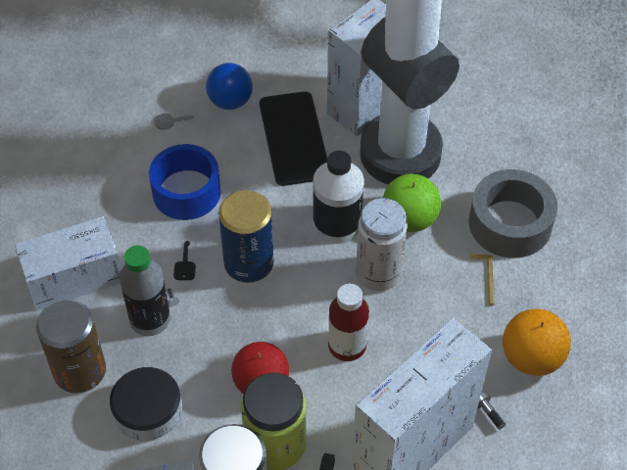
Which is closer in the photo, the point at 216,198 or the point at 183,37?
the point at 216,198

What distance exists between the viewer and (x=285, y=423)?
1.347 metres

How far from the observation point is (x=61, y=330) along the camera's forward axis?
55.52 inches

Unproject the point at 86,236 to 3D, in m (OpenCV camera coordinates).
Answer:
(-0.289, 0.002, 1.548)

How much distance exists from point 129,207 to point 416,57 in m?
0.450

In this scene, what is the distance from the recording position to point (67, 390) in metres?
1.493

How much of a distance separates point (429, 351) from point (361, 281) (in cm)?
27.9

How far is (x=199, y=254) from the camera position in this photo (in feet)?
5.309

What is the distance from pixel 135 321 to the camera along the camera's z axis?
1523 mm

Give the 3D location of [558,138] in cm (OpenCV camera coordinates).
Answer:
(35.0, -13.8, 173.2)

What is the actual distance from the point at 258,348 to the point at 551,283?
0.406m

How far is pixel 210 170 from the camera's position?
1666 mm

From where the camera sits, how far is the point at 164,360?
1526 millimetres

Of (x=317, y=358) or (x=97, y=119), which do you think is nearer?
(x=317, y=358)

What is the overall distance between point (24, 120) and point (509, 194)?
2.289 feet

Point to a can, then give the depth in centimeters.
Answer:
(146,403), 145.3 centimeters

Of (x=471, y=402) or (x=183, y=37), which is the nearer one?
(x=471, y=402)

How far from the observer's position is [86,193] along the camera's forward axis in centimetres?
167.5
